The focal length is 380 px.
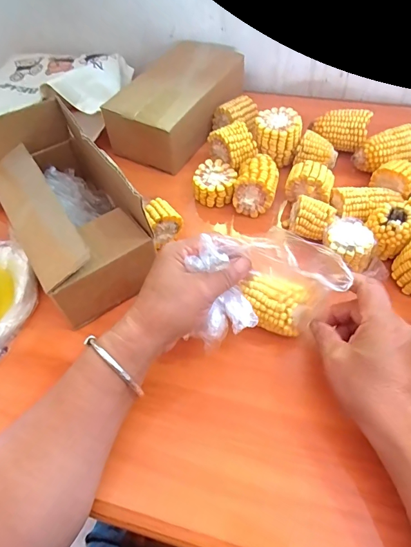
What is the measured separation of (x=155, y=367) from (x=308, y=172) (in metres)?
0.278

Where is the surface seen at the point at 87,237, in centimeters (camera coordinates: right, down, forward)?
(-11.4, -3.5, 36.6)

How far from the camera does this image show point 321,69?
0.609 metres

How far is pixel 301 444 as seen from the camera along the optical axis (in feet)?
1.045

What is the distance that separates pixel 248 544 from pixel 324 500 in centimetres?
6.8

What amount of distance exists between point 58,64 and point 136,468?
0.600 m

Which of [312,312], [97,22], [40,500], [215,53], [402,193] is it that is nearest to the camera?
[40,500]

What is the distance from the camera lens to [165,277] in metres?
0.311

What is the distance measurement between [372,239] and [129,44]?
1.880 ft

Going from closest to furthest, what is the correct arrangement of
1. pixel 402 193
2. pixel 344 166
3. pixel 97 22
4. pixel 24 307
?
pixel 24 307 < pixel 402 193 < pixel 344 166 < pixel 97 22

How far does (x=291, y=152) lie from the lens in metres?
0.497

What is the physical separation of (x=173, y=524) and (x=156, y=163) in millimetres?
422

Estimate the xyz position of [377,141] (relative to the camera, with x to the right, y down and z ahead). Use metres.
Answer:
(0.218, -0.167, 0.481)

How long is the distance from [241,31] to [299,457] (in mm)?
606

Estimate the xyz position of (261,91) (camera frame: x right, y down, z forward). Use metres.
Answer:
(0.097, -0.317, 0.657)

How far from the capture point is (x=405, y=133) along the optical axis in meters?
0.478

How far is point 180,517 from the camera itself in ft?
0.990

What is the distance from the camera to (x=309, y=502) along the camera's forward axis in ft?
0.981

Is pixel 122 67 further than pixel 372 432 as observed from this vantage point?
Yes

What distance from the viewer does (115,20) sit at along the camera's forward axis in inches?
25.60

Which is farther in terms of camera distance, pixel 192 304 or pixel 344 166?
pixel 344 166

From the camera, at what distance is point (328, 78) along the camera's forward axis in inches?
24.36
